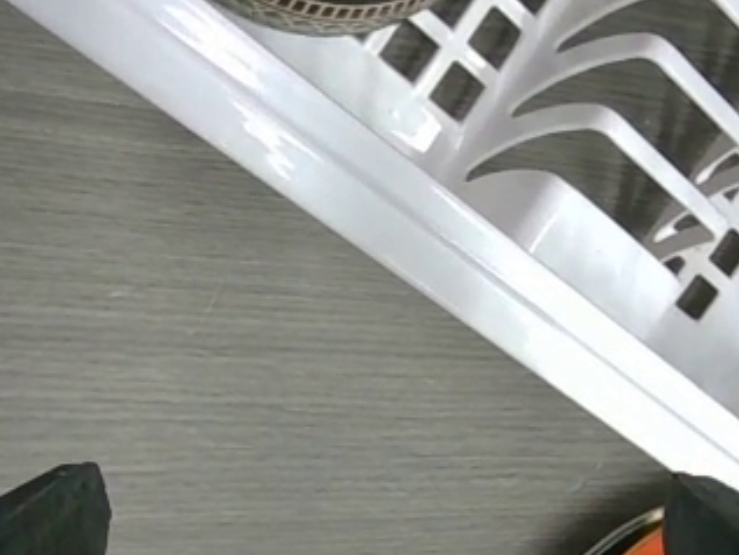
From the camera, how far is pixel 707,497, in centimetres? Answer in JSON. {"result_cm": 13}
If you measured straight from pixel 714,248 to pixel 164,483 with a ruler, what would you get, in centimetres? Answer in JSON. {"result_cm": 21}
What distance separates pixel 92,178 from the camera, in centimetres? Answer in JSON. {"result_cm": 30}
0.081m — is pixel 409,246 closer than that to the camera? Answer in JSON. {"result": false}
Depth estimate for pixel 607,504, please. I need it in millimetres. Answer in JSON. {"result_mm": 379}
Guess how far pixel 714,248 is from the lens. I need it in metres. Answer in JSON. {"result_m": 0.35}
